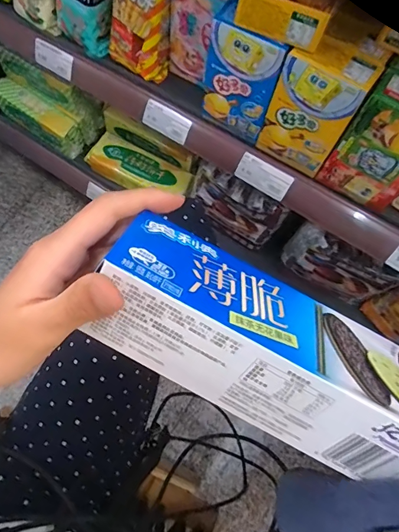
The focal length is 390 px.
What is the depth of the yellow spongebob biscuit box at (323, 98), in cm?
46.8
